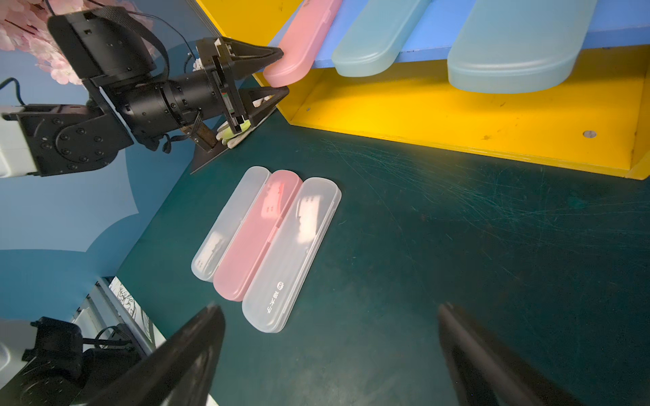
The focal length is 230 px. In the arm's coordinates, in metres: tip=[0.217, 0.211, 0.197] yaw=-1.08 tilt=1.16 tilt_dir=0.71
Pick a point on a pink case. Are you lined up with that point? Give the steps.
Pink case: at (235, 271)
Spot straight below the gripper: (408, 352)
Offset right in the picture ≈ -0.249 m
Offset up in the picture ≈ 0.105 m
Picture right, in the arm's axes = (cos(yaw), sin(yaw)) = (cos(-1.08), sin(-1.08)) = (0.471, -0.882)
Picture up, in the arm's axes = (-sin(yaw), cos(yaw)) = (0.882, 0.471)
Move = offset right * picture right + offset up * picture up = -0.249 * (0.471, -0.882) + 0.105 * (0.882, 0.471) = (-0.025, 0.269) m
Goal = tip + move = (0.217, 0.211) + (-0.025, 0.269) = (0.192, 0.480) m
Distance to move = sqrt((-0.025)^2 + 0.269^2) = 0.270 m
Lined up (within 0.02 m)? 0.270 >= 0.02, so no
